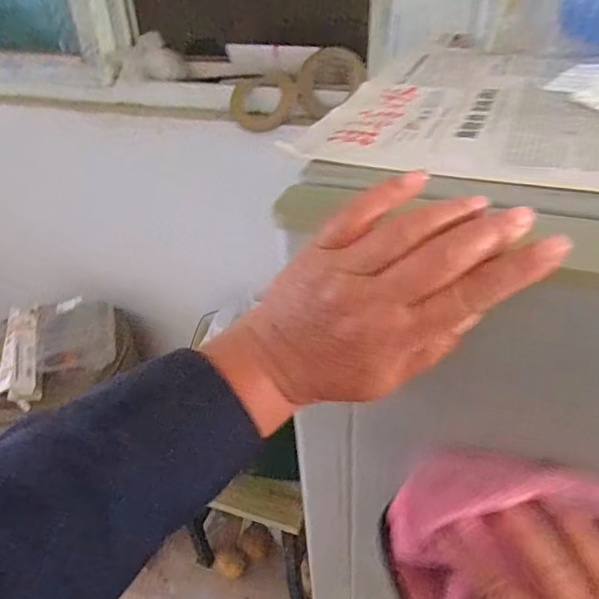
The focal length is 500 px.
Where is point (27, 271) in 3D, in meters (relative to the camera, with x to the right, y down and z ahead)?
(-0.908, -0.092, 1.658)

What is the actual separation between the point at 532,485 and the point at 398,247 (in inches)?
6.63

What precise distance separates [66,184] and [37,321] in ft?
2.27

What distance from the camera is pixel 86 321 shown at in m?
1.19

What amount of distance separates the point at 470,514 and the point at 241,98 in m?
0.81

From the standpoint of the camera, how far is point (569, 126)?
356 mm

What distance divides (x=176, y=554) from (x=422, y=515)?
54.04 inches

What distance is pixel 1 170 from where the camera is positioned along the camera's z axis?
1584 mm

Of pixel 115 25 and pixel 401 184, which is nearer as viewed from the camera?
pixel 401 184

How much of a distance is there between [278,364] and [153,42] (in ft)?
2.96

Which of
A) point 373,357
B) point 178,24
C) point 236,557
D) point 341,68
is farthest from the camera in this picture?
point 236,557

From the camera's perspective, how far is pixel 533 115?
386mm

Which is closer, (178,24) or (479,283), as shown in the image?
(479,283)

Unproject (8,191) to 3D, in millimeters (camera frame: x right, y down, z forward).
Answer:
(-944, -352, 1615)

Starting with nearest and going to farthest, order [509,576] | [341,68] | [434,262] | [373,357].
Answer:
[434,262] → [373,357] → [509,576] → [341,68]

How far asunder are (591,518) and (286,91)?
2.631 ft

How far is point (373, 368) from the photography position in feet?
0.84

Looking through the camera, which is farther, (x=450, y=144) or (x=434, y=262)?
(x=450, y=144)

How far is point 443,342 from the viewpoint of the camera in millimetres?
249

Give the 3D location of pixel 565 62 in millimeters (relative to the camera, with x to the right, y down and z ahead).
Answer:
(263, -234, 492)

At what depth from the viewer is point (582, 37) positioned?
1.653 feet

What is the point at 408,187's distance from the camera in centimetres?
23.8

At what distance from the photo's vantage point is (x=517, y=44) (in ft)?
1.79
